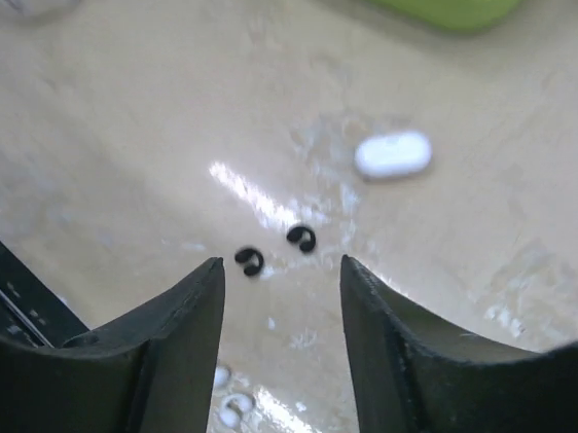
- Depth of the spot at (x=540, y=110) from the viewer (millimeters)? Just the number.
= 369
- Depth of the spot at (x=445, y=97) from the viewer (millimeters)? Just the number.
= 385
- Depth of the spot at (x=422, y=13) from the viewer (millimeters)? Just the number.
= 386
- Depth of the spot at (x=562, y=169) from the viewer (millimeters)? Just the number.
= 351
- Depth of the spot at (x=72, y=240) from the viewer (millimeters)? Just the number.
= 395
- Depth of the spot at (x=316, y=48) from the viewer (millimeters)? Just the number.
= 420
